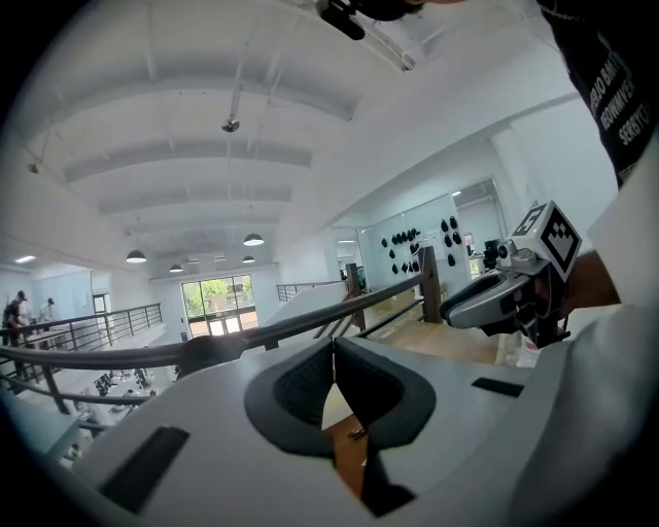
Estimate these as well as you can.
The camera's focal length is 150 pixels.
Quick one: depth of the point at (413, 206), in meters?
3.349 meters
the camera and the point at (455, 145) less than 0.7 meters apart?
no
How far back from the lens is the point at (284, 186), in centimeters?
401.1 centimeters
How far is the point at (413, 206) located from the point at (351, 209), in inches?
72.3 inches
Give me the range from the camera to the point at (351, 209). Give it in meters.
2.581 meters
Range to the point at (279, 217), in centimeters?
527.4 centimeters
